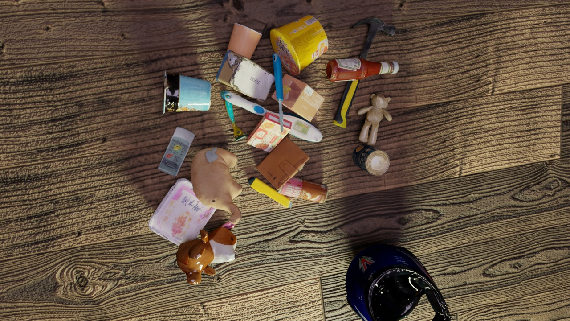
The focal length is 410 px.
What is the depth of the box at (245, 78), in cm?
107.4
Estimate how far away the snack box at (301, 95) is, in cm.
112.1
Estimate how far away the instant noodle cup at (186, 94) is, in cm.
107.9
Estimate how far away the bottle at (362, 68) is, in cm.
114.3
